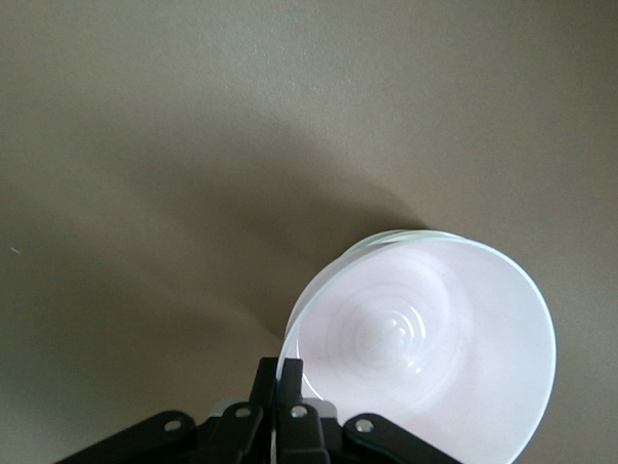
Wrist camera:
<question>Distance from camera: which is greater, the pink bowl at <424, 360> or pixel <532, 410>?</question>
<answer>The pink bowl at <424, 360>, by depth.</answer>
